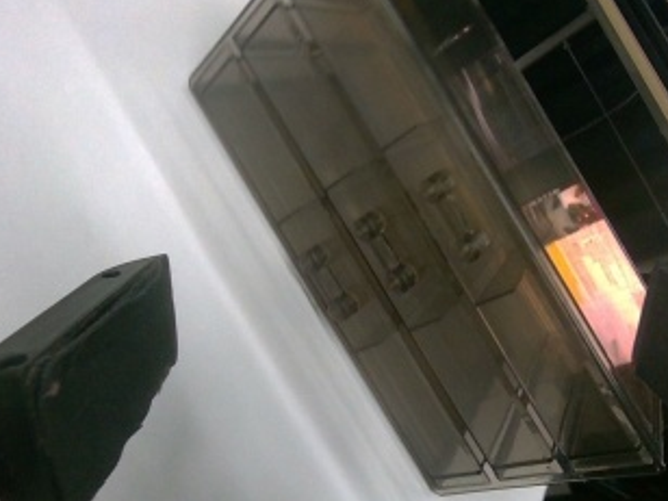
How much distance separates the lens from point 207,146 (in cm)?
22.4

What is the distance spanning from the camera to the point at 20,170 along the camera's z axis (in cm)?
16.4

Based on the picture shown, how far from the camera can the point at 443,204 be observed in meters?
0.174

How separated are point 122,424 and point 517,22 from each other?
1.639 metres

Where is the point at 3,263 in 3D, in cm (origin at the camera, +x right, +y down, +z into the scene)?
(-10.3, 0.4, 15.0)

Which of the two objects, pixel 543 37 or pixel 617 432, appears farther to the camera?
pixel 543 37

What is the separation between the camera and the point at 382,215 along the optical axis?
0.193 meters

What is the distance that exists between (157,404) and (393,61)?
0.147 m

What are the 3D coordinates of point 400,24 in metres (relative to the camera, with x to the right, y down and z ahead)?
(0.024, -0.080, 0.166)

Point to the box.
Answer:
(417, 257)

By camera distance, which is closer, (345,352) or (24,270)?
(24,270)

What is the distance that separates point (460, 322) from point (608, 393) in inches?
2.29

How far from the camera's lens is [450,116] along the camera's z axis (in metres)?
0.166

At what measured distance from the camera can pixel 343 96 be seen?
18.6cm

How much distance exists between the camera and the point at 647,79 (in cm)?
93.0

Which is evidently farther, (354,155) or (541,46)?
(541,46)

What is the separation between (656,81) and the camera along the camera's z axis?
92.6 cm

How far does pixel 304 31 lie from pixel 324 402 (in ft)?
0.513
